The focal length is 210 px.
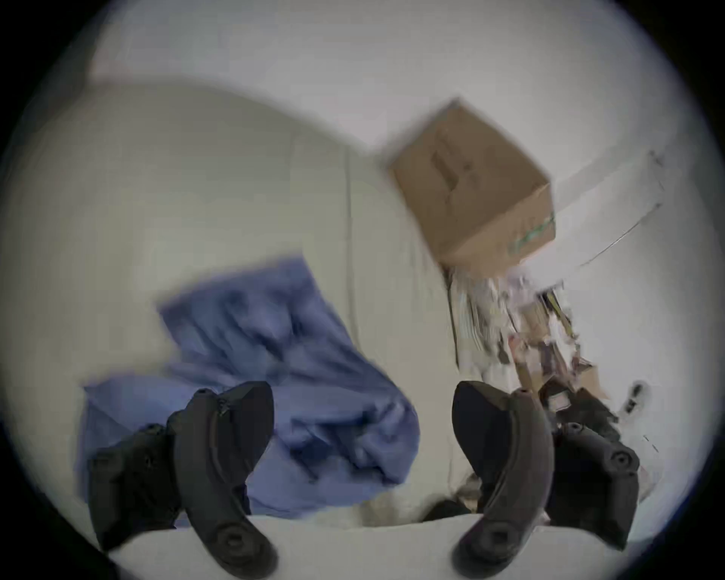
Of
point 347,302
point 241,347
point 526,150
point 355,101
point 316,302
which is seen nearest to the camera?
point 241,347

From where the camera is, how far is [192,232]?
23.1 centimetres

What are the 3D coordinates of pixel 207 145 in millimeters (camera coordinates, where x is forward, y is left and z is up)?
(299, 324, 303)

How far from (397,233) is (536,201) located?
1.575 ft

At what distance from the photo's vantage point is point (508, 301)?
3.240 ft

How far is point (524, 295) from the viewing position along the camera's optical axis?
1.094 metres

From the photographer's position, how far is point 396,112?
0.708 m

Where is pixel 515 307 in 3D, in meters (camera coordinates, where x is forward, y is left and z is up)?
(1.061, -0.906, -0.095)

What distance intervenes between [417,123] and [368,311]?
3.017 feet

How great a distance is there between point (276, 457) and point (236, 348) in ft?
0.418

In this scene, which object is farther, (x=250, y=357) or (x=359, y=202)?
(x=359, y=202)

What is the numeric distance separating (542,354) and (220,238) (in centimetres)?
199.4

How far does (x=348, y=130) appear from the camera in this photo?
75.1cm

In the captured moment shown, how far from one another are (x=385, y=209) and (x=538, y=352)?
1565 mm

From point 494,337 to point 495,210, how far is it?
0.419 m

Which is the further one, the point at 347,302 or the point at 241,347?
the point at 347,302

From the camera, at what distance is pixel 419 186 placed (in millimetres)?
817

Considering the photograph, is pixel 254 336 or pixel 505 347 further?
pixel 505 347

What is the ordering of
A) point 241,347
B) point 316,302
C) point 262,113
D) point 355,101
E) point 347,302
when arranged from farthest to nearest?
point 355,101
point 262,113
point 347,302
point 316,302
point 241,347

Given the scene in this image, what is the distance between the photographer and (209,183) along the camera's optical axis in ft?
0.908

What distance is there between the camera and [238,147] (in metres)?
0.357

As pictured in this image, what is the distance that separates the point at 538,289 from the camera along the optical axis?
203.6 centimetres

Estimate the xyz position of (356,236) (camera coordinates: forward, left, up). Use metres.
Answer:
(0.488, 0.015, 0.127)
